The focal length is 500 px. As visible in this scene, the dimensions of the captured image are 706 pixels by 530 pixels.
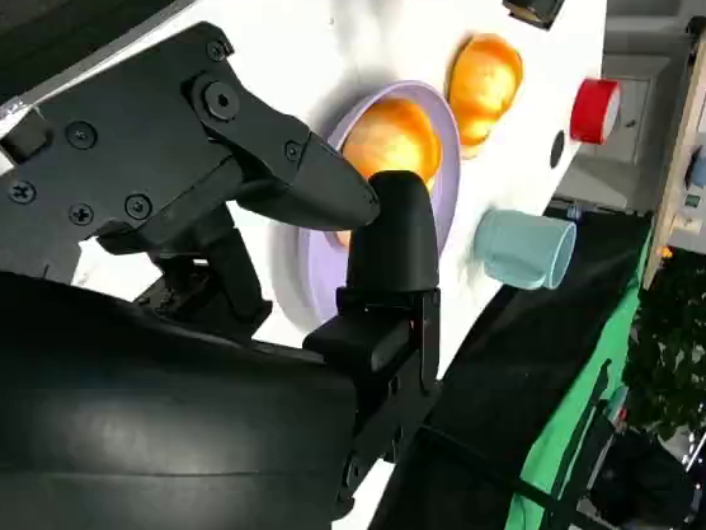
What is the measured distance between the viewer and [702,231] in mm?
2314

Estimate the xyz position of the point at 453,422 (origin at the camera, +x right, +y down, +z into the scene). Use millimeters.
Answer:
(191, 298, 931)

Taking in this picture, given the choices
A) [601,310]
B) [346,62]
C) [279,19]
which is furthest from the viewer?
[601,310]

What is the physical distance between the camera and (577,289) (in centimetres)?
104.7

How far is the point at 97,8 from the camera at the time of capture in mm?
879

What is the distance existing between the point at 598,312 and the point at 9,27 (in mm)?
1161

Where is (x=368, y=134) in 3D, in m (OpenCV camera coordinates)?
(0.011, -0.085, 0.323)

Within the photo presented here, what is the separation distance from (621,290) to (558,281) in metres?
0.533

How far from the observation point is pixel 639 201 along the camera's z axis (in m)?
2.186

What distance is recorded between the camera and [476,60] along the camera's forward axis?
0.418m

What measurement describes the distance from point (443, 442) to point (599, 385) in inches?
17.96

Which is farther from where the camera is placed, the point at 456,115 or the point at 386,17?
the point at 456,115

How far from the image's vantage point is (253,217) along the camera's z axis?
0.288 meters

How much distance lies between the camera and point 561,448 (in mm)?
957

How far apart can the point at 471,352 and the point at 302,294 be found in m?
0.756

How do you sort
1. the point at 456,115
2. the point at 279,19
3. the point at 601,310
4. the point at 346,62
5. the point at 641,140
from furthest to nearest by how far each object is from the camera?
the point at 641,140, the point at 601,310, the point at 456,115, the point at 346,62, the point at 279,19

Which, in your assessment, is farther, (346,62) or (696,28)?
(696,28)

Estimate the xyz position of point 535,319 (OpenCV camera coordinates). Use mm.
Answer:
(379, 114, 1024)

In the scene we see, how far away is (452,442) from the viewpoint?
89.9 centimetres

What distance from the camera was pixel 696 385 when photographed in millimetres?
3557

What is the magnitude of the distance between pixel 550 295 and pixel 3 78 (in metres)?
1.079

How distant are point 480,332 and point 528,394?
0.177m

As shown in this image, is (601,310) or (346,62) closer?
(346,62)
